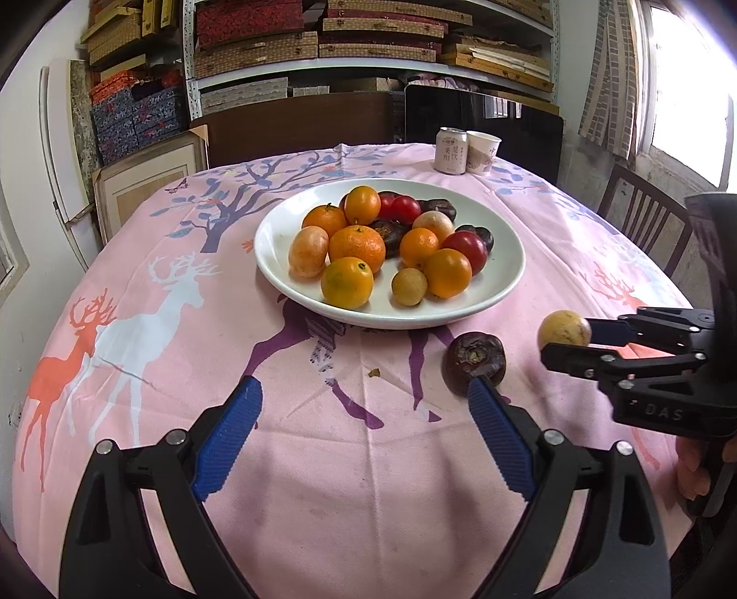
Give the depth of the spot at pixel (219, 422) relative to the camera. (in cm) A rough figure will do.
I'd say 8 centimeters.

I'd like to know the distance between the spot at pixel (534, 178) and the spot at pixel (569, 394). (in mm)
Just about 518 millimeters.

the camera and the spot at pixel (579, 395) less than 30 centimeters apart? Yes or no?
yes

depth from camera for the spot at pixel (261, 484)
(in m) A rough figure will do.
Roughly 0.12 meters.

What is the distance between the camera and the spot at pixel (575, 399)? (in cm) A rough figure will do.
Around 15 centimeters.

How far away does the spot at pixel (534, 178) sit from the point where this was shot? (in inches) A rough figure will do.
19 inches.

